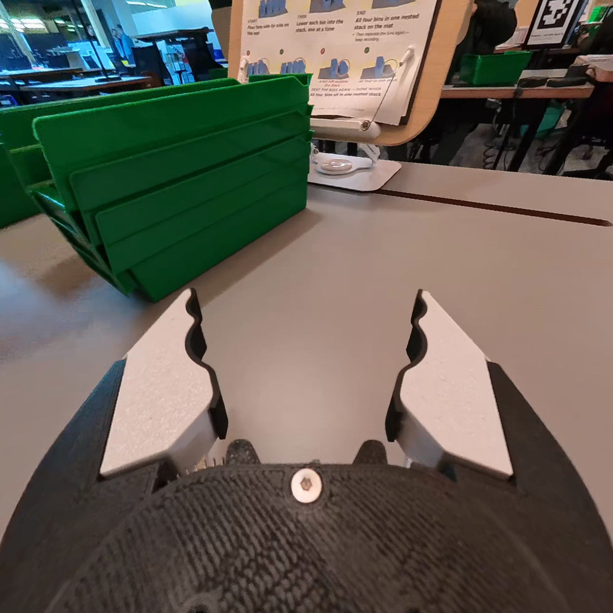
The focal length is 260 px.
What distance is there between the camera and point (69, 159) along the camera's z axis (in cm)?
16.8

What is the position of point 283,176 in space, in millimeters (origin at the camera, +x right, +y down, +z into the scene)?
(-30, -168, 333)

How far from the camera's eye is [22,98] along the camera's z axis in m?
3.059

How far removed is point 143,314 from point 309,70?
40.0 cm

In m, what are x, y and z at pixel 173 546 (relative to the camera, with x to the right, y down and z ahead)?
(-0.022, 0.039, 0.042)

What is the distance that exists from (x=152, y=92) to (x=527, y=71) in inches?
84.57

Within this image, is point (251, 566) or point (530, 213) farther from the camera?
point (530, 213)

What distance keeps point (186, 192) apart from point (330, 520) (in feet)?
0.879

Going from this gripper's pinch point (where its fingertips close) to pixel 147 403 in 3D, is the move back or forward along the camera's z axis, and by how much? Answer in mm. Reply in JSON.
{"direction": "back", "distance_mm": 84}

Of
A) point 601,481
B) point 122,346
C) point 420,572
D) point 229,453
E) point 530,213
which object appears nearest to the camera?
point 420,572

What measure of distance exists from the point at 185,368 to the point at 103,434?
24 mm

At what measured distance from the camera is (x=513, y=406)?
2.71 inches

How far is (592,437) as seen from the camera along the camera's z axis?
16.0 centimetres

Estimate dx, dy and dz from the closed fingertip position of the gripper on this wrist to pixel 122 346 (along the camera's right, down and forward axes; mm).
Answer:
(-166, 51, 79)

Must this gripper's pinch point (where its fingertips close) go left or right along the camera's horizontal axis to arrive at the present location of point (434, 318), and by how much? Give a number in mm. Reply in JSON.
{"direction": "right", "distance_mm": 51}

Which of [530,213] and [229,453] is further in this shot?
[530,213]

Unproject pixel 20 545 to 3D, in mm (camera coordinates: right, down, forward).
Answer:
(-50, 42, 45)

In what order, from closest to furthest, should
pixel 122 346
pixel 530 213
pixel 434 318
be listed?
1. pixel 434 318
2. pixel 122 346
3. pixel 530 213

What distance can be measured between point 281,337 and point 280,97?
0.259 metres

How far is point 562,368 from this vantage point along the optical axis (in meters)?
0.193

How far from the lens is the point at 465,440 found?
0.201ft

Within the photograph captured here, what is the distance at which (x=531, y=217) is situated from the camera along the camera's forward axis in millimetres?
352

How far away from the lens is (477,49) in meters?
1.305

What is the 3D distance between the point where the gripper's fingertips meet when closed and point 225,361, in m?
0.109

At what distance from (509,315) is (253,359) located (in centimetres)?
23.1

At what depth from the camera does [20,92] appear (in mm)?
2976

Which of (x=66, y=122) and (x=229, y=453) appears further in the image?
(x=66, y=122)
